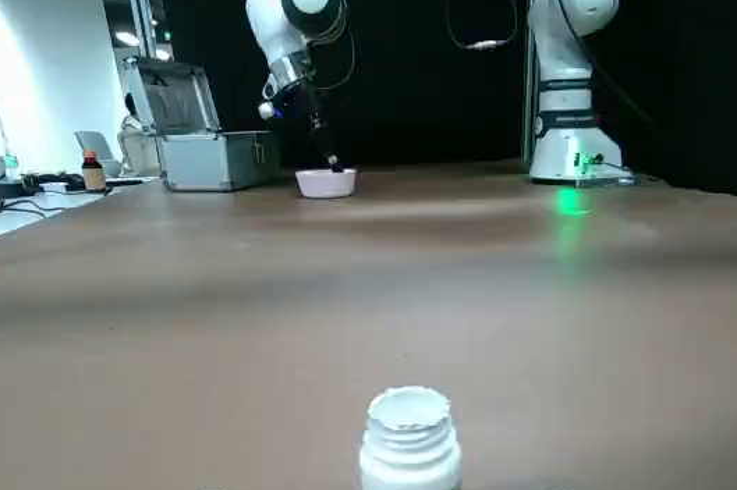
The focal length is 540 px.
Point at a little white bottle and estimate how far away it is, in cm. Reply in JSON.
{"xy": [413, 480], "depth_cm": 16.5}
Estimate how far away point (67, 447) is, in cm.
25.7
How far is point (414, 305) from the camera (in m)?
0.435
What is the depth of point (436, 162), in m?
1.793
